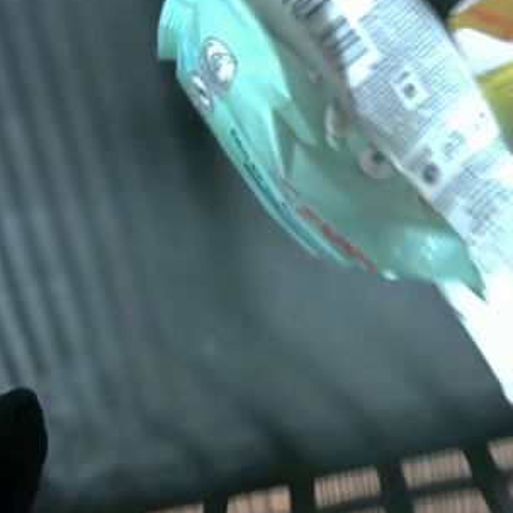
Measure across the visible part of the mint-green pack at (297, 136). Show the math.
Real size ~ 3.8 cm
Endpoints: (246, 179), (336, 104)
Size in pixels = sqrt((336 - 246)**2 + (179 - 104)**2) = 117 px
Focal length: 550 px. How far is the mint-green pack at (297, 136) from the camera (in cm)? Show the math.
Depth = focal length * real size / size in pixels = 550 * 3.8 / 117 = 17.9 cm
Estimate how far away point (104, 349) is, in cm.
23.3
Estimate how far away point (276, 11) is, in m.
0.17
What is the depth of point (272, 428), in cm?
23.8
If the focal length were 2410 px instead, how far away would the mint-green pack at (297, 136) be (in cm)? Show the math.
Depth = focal length * real size / size in pixels = 2410 * 3.8 / 117 = 78.3 cm
